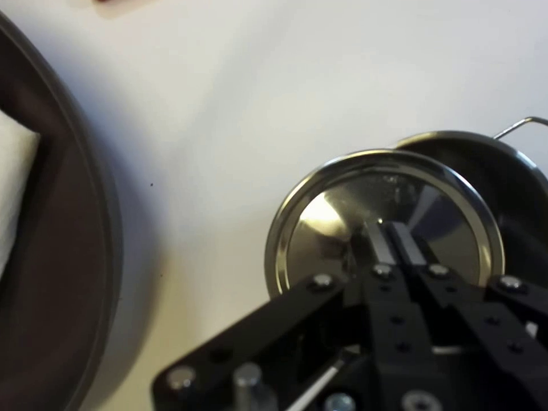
[request] Is the separation between the silver lid at x=380, y=197 and the camera under 100mm?
A: Yes B: No
[reply] B
[request] How far is pixel x=351, y=253 from where the picture was taken?
A: 262mm B: 166mm
[reply] B
[request] In this picture, how far from the camera is pixel x=208, y=266?
A: 775mm B: 1316mm C: 456mm D: 269mm
[reply] D
[request] What's the camera depth reading for pixel x=522, y=377?
A: 36mm B: 75mm
[reply] B
[request] Which has the lower depth value, pixel x=224, y=393 or pixel x=45, y=213?
A: pixel x=224, y=393 B: pixel x=45, y=213
[reply] A
[request] Along the viewing direction, how far away is pixel x=311, y=63?
A: 110mm B: 239mm
[reply] B
[request] Find the depth of pixel x=474, y=29.
A: 893mm B: 443mm C: 219mm
[reply] C
